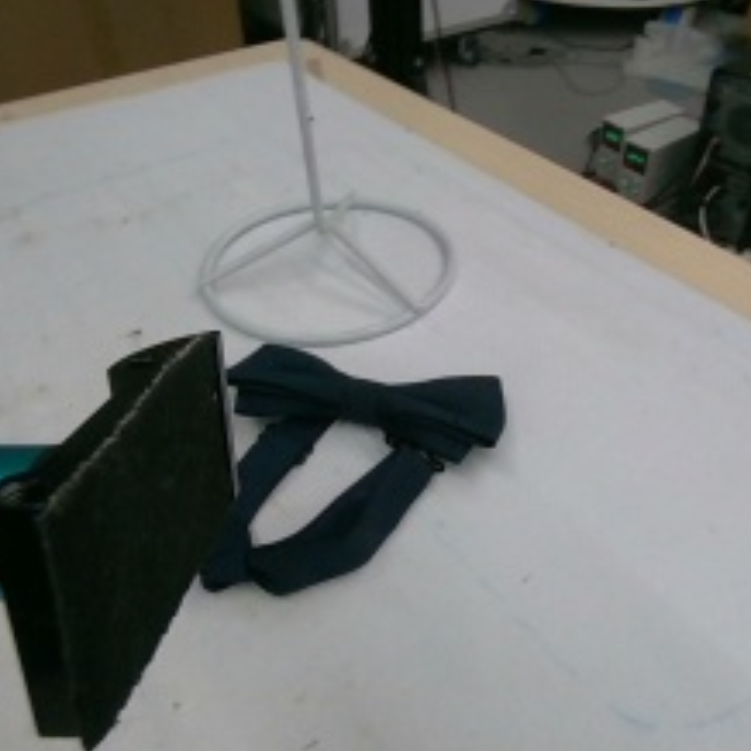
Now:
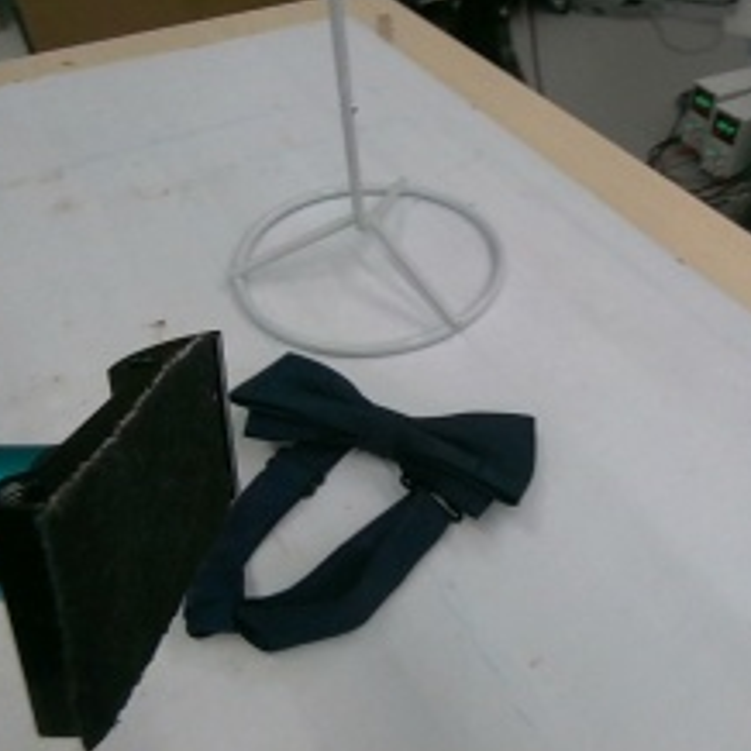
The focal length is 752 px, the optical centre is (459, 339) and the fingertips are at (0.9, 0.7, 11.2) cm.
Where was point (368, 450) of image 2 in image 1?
[352, 419]
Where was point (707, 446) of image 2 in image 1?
[657, 389]
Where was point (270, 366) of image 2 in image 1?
[252, 354]
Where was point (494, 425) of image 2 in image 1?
[465, 385]
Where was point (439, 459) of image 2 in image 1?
[419, 415]
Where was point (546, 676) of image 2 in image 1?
[538, 589]
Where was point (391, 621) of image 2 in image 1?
[390, 559]
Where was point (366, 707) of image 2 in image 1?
[378, 632]
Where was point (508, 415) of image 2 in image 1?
[477, 377]
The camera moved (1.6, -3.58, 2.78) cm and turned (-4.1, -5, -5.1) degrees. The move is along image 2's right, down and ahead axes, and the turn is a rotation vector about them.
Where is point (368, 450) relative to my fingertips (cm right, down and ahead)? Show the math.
Match in image 1: (352, 419)
Lens distortion: small
With the camera's turn undone = (352, 419) rotated by (4.1, 5, 5.1) degrees = (414, 358)
Disparity in y = 358 − 450 = -92 px
Pixels from centre = 358 − 339 = 19 px
Depth = (focal length × move down − pixels from centre × move ahead) / disparity = (752 × (-3.58) − 19 × 2.78) / (-92) = (-2692.16 − 52.82) / (-92) = -2744.98 / (-92) = 29.8 cm
Right of the camera = (x − centre x) × depth / focal length = (368 − 459) × 29.8 / 752 = -3.6 cm
Down from the camera = (y − centre y) × depth / focal length = (450 − 339) × 29.8 / 752 = 4.4 cm
Offset = (right, down, depth) − fingertips = (-3.6, 4.4, 29.8) − (0.9, 0.7, 11.2) = (-4.5, 3.7, 18.6) cm
Between the fingers? no
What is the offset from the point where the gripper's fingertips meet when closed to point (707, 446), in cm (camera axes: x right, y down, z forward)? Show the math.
Match in image 1: (657, 389)
Lens distortion: small
With the camera's turn undone = (657, 389) rotated by (4.1, 5, 5.1) degrees = (725, 357)
Disparity in y = 357 − 446 = -89 px
Pixels from centre = 357 − 339 = 18 px
Depth = (focal length × move down − pixels from centre × move ahead) / disparity = (752 × (-3.58) − 18 × 2.78) / (-89) = (-2692.16 − 50.04) / (-89) = -2742.2 / (-89) = 30.8 cm
Right of the camera = (x − centre x) × depth / focal length = (707 − 459) × 30.8 / 752 = 10.2 cm
Down from the camera = (y − centre y) × depth / focal length = (446 − 339) × 30.8 / 752 = 4.4 cm
Offset = (right, down, depth) − fingertips = (10.2, 4.4, 30.8) − (0.9, 0.7, 11.2) = (9.3, 3.7, 19.6) cm
Between the fingers? no
